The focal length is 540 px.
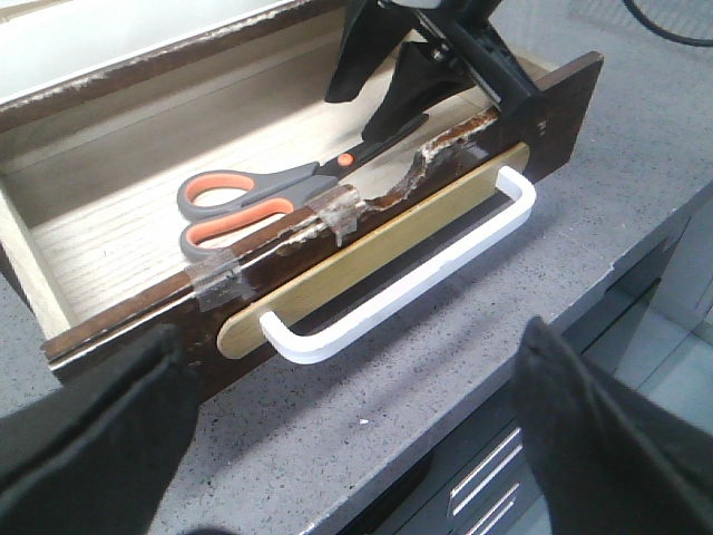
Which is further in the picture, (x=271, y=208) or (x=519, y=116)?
(x=271, y=208)

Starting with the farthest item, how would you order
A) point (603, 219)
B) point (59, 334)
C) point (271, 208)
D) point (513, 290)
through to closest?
point (603, 219), point (513, 290), point (271, 208), point (59, 334)

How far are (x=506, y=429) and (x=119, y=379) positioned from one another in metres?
0.493

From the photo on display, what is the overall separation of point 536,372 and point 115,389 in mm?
73

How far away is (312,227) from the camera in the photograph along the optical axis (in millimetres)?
233

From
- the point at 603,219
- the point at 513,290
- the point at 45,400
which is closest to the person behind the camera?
the point at 45,400

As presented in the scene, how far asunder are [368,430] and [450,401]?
0.194ft

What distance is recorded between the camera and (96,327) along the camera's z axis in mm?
198

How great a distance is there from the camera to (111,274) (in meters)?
0.309

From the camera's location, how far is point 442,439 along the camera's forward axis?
0.393m

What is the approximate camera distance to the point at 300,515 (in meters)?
0.327

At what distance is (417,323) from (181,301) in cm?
23.7

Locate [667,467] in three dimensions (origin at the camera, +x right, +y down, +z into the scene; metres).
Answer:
(0.039, 0.028, 0.069)

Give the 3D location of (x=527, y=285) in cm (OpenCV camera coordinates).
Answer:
(13.4, 3.4, 43.2)

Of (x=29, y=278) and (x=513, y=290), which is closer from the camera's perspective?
(x=29, y=278)

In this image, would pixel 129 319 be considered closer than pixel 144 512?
No

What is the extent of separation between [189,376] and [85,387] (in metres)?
0.026

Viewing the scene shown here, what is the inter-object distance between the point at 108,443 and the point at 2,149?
352mm

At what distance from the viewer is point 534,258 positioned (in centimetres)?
45.1

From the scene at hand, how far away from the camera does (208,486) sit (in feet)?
1.125

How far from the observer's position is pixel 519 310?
417 millimetres

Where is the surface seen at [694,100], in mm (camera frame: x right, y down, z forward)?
(356, -150, 581)

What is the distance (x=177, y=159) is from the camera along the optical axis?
37.9cm
